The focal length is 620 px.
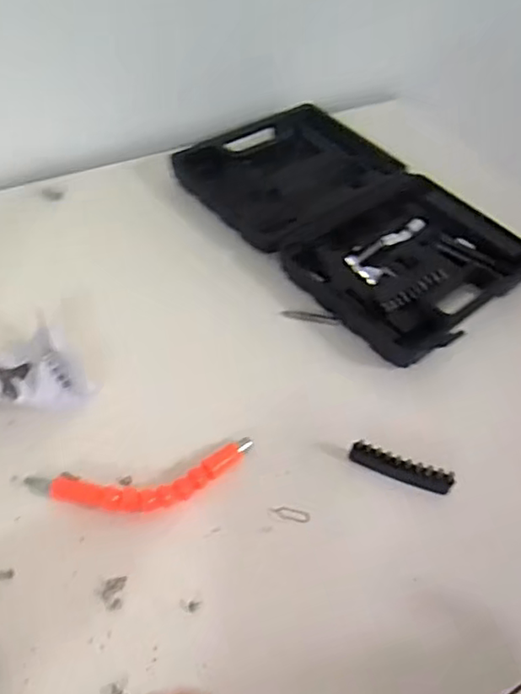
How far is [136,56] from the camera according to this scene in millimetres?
1036

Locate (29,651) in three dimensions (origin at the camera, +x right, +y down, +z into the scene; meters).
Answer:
(-0.136, 0.180, 0.375)

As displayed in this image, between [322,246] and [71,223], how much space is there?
248 mm

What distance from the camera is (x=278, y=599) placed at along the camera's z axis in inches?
15.98

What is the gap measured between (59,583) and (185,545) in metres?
0.081

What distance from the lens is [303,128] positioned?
2.261 ft

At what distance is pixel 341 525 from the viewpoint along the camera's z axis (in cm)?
43.4

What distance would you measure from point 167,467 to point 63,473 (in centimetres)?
7.2

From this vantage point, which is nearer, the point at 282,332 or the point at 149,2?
the point at 282,332

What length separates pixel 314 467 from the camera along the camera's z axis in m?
0.460

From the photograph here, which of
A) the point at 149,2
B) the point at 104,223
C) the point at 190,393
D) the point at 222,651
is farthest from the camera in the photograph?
the point at 149,2

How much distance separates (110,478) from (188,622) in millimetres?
114

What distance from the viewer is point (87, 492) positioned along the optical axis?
1.392ft

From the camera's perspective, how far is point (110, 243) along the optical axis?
60.3 centimetres

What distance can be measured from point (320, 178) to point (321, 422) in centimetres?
28.5

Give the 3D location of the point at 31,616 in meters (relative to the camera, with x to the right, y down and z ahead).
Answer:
(-0.140, 0.164, 0.387)

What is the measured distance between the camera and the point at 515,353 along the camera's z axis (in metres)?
0.814

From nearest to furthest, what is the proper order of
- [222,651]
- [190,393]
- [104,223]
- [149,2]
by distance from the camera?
[222,651] → [190,393] → [104,223] → [149,2]

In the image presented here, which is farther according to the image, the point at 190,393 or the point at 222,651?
the point at 190,393

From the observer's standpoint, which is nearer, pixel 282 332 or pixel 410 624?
pixel 410 624

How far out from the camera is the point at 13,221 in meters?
0.602

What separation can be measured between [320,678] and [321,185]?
44.9 centimetres

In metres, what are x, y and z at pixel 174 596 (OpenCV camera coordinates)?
(-0.054, 0.158, 0.400)
